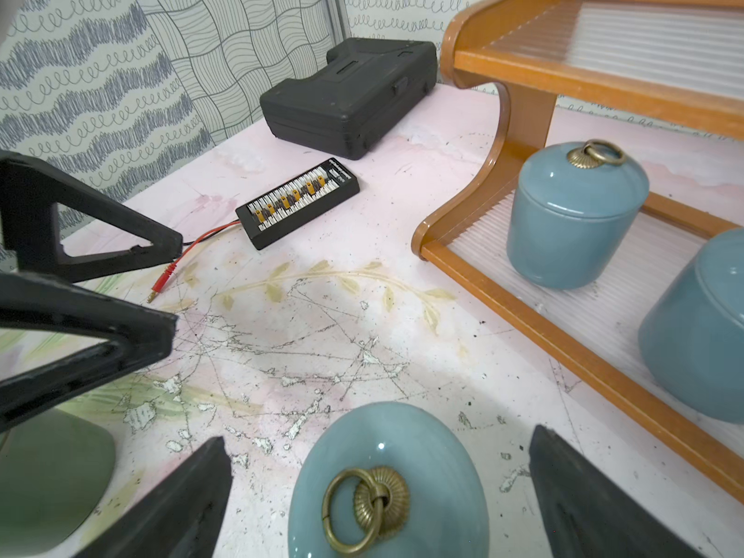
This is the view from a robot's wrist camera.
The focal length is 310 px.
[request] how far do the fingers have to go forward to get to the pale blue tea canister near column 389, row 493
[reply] 0.8 cm.
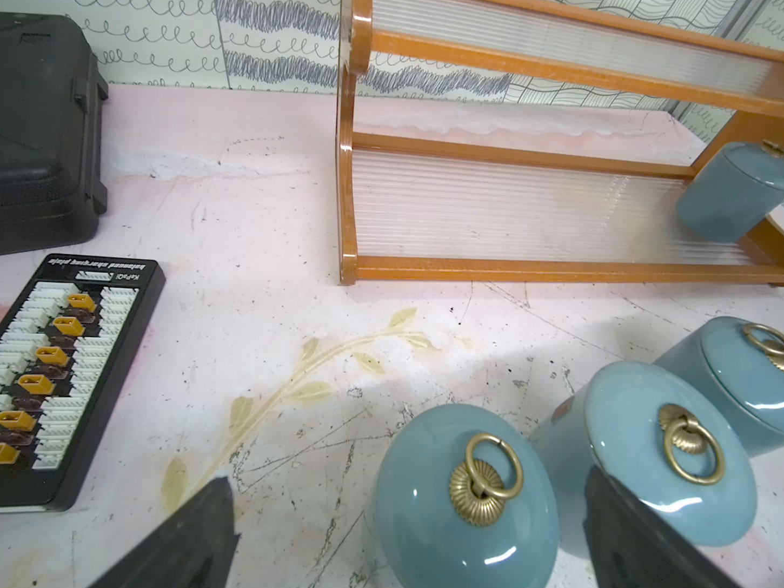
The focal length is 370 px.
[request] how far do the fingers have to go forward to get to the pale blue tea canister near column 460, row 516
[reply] 2.1 cm.
